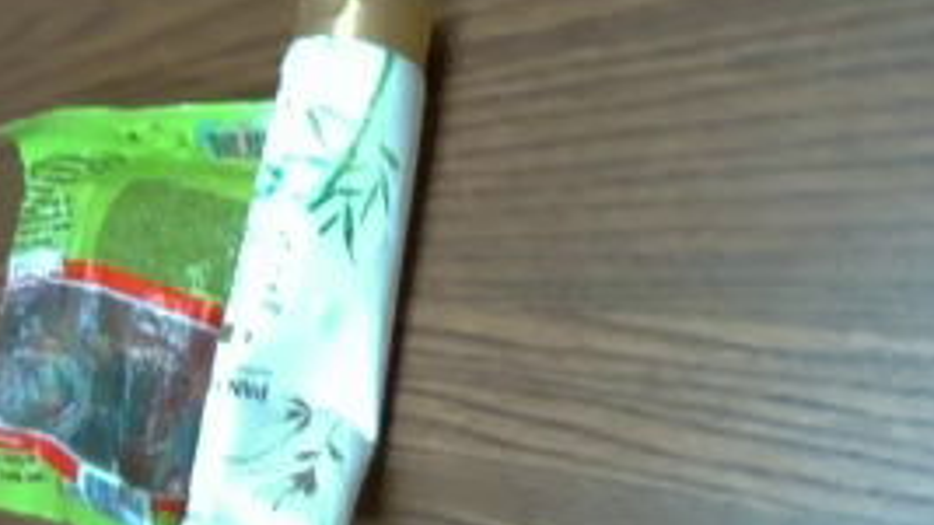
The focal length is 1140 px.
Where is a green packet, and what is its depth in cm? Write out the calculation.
Position in the image: (68, 453)
Opposite edges: (54, 519), (138, 108)
Size in the image = sqrt((138 - 54)^2 + (519 - 108)^2) = 419 px
True size: about 16.4 cm
Distance from the camera = focal length * true size / size in the image = 1140 * 16.4 / 419 = 44.6 cm
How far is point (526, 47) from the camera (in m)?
0.40
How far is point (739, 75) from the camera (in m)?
0.36
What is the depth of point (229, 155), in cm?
43.5
